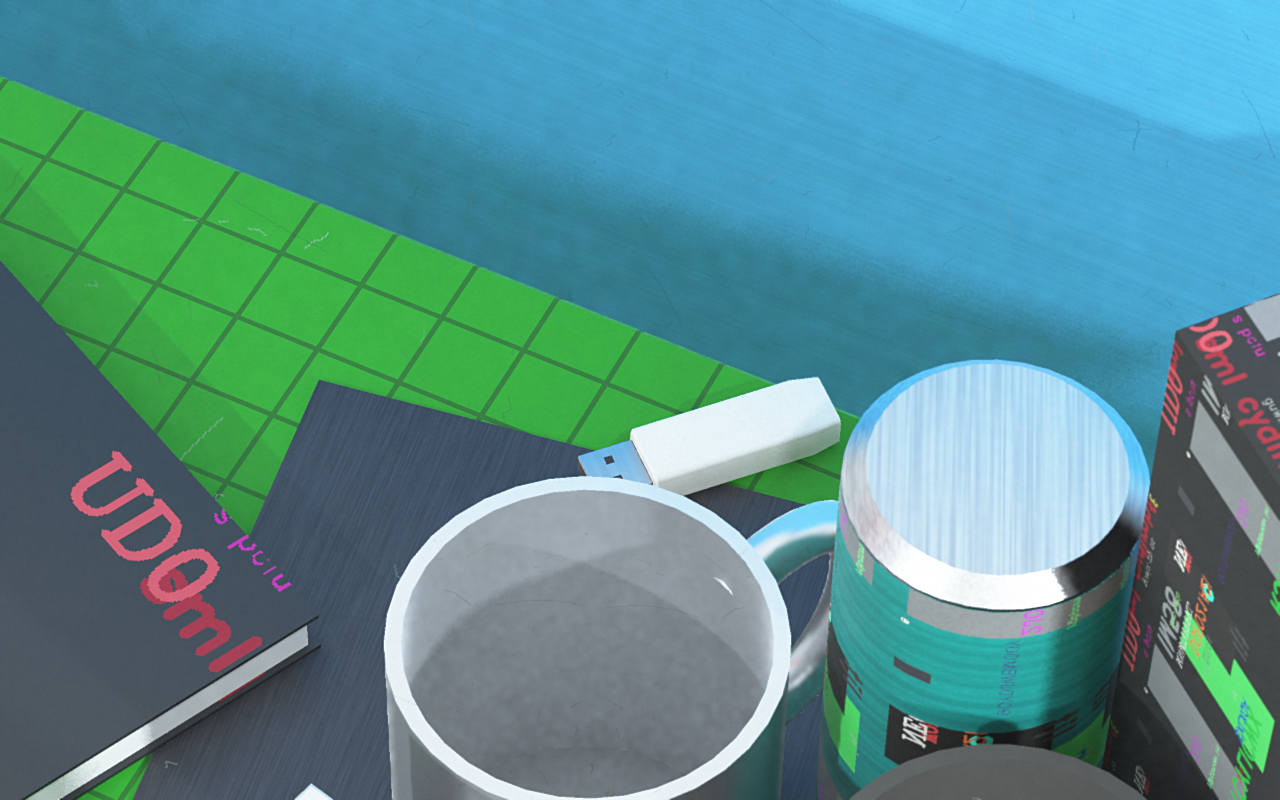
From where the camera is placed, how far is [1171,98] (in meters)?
1.133

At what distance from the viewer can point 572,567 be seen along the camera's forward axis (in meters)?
0.864

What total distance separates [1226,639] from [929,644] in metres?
0.055

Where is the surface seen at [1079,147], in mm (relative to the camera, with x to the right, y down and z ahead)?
(110, -63, 1162)

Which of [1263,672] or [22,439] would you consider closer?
[1263,672]

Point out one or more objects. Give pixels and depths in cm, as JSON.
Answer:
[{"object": "USB stick", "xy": [723, 439], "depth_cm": 95.3}]

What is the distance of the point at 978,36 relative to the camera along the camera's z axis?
1.149m

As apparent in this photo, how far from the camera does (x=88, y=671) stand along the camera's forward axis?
91.3 cm

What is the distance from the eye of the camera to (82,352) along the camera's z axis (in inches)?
37.85

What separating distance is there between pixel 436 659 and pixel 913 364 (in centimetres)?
41.8

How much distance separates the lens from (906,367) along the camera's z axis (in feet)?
4.143

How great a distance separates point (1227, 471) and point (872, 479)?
2.91 inches

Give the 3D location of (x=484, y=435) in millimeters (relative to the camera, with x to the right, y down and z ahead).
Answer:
(-32, 7, 964)

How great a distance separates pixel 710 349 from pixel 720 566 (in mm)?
454

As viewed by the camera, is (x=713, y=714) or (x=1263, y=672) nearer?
(x=1263, y=672)

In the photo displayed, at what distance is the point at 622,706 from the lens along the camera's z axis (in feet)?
2.954

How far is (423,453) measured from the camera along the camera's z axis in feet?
3.153

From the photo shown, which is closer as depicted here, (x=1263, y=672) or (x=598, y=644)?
(x=1263, y=672)
